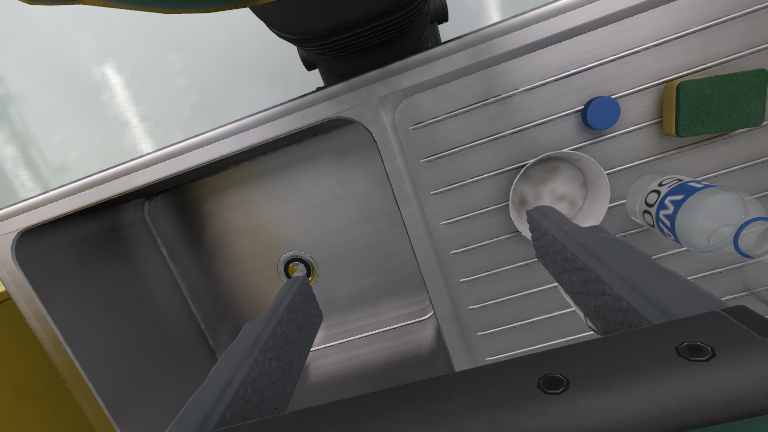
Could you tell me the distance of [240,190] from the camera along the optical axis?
2.752 feet

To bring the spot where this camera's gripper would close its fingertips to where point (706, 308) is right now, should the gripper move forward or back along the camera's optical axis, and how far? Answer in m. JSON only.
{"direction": "back", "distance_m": 0.102}

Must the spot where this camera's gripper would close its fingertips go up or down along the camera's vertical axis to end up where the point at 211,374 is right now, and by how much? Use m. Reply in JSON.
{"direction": "down", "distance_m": 0.026}

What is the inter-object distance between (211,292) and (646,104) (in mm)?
883

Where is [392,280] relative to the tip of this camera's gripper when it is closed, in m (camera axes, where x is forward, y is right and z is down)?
(0.691, 0.002, 0.118)

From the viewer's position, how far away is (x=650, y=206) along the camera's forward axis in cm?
46.6

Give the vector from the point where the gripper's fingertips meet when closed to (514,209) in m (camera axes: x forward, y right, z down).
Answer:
(0.336, 0.153, -0.032)

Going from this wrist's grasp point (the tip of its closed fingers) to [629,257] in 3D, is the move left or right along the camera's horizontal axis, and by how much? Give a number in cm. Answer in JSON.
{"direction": "right", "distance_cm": 5.1}

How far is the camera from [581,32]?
18.64 inches

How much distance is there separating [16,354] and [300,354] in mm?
843

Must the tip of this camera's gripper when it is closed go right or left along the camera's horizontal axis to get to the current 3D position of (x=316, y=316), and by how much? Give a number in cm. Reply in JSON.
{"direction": "left", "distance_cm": 4.7}

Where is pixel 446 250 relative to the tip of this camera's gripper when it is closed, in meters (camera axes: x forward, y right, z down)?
(0.374, 0.071, 0.025)

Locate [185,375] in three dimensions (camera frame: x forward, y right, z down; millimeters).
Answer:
(843, -418, 336)

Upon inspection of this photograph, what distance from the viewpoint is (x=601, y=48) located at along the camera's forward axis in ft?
1.570

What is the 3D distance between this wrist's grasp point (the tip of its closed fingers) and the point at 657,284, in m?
0.102

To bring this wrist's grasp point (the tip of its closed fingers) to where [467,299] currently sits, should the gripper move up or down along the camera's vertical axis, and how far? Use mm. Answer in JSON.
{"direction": "down", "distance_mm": 97}

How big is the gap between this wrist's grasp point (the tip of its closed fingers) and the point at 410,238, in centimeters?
36.6

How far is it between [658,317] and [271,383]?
0.110 metres

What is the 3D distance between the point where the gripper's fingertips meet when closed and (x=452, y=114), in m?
0.363

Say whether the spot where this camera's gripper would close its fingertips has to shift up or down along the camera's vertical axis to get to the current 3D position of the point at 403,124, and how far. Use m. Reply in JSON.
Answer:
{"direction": "up", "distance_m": 0.141}
